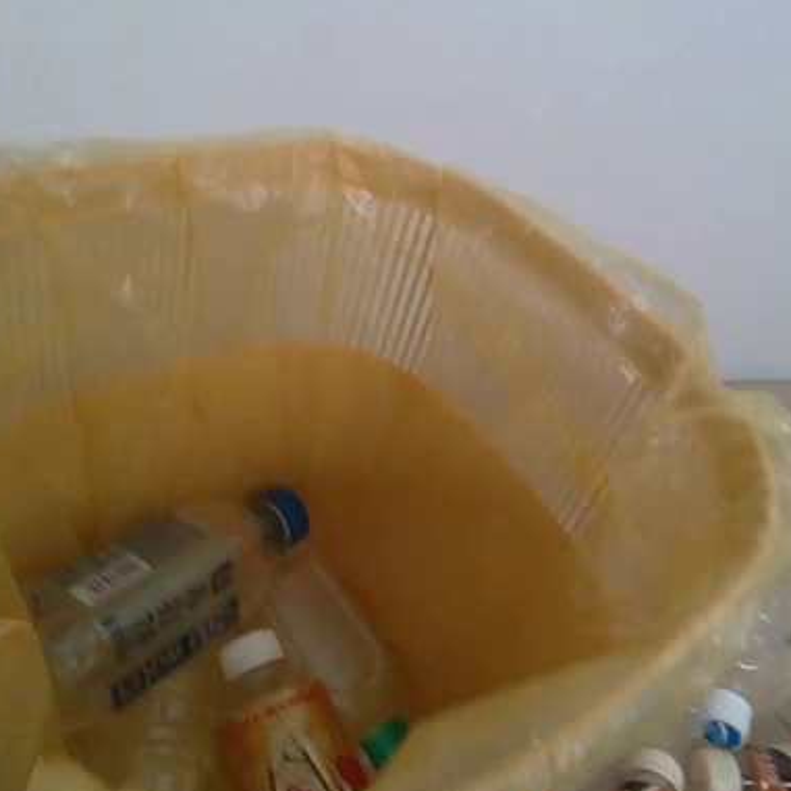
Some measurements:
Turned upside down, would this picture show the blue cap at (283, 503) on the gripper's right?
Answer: yes
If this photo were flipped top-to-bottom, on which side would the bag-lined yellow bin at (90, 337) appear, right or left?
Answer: left
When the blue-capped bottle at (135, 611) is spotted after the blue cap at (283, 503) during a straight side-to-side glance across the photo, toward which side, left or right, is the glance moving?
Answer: left
